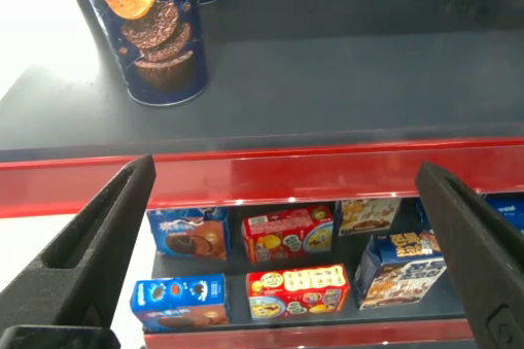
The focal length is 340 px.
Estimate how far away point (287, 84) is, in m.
0.27
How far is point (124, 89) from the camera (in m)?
0.27
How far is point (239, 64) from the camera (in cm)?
28.8
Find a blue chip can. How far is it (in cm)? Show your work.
Pixel: (158, 51)
Edge pixels: (117, 54), (203, 43)
Size in pixels = sqrt((203 - 117)**2 + (54 - 43)**2) = 87 px
Real size ~ 5.9 cm
Distance = focal length * real size / size in pixels = 340 * 5.9 / 87 = 23.1 cm
